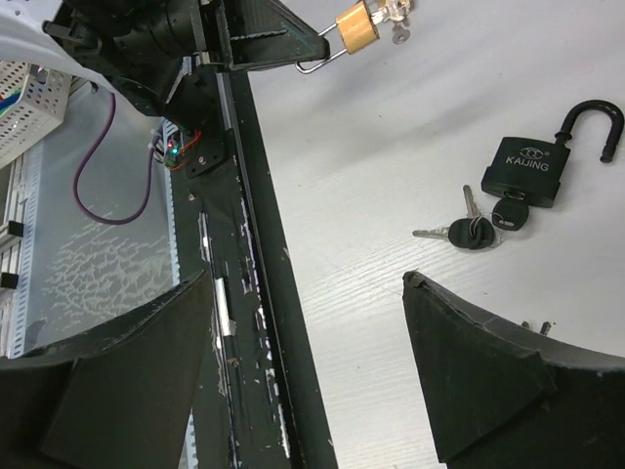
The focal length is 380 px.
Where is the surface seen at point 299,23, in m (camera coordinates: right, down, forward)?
(-0.011, -0.170, 0.305)

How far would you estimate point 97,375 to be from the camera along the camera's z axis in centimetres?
6.8

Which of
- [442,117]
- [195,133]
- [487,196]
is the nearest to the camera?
[487,196]

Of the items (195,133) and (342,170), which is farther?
(195,133)

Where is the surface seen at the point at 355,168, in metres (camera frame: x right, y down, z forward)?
(0.047, -0.073, 0.416)

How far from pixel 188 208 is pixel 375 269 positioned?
0.280 meters

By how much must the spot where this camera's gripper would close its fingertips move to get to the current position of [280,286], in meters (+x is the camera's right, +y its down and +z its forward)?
(-0.033, 0.040, 0.273)

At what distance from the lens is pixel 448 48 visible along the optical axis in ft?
1.321

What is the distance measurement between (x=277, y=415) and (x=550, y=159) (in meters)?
0.335

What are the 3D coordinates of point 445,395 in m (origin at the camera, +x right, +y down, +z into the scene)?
(0.036, 0.043, 0.103)

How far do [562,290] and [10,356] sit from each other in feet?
2.573

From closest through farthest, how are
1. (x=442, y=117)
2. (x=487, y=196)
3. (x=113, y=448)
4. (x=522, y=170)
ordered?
(x=113, y=448) → (x=522, y=170) → (x=487, y=196) → (x=442, y=117)

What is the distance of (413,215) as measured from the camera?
14.53 inches

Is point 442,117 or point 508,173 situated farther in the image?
point 442,117

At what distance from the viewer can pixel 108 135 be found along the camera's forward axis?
68.2cm

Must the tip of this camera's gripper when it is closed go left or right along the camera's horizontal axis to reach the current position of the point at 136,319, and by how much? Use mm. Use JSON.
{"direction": "left", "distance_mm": 42}

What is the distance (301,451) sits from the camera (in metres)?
0.361

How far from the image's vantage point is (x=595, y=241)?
0.292 m

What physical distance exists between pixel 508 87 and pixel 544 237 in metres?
0.151

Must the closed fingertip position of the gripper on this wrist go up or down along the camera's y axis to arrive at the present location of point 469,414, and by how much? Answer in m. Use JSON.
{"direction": "down", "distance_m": 0.025}

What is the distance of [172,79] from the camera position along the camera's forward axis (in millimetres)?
455

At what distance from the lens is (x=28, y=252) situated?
0.695m

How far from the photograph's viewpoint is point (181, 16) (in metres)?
0.322

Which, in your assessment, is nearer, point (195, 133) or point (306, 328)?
point (306, 328)

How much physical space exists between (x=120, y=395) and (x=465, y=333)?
3.02 inches

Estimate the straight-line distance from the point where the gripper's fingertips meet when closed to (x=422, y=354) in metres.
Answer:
0.050

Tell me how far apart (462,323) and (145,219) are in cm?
54.8
